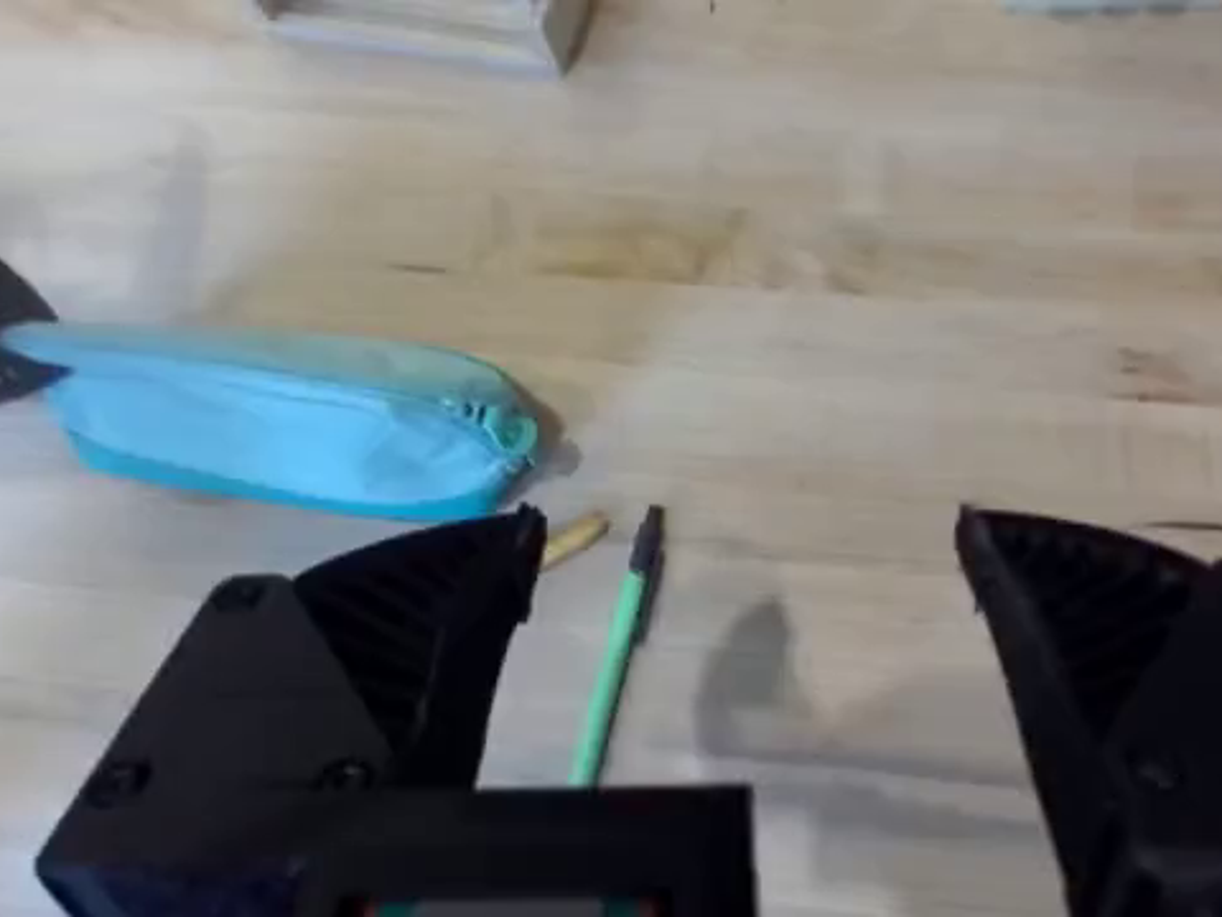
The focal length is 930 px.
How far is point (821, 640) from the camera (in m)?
0.422
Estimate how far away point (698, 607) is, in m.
0.432
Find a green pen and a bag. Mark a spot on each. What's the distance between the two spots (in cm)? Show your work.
Green pen: pixel (614, 648), depth ≈ 42.2 cm
Bag: pixel (273, 419), depth ≈ 39.1 cm
Offset across the image ≈ 17.3 cm
Depth offset = 42.2 - 39.1 = 3.1 cm
Distance = √(offset across the image² + depth offset²) = √(17.3² + 3.1²) = 17.6 cm
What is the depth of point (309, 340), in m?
0.403
